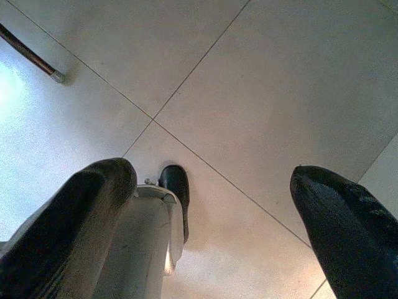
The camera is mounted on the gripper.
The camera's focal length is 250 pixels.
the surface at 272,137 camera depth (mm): 624
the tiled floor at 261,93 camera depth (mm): 624
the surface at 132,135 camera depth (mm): 631
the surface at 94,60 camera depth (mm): 632
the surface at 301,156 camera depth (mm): 623
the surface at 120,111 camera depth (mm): 632
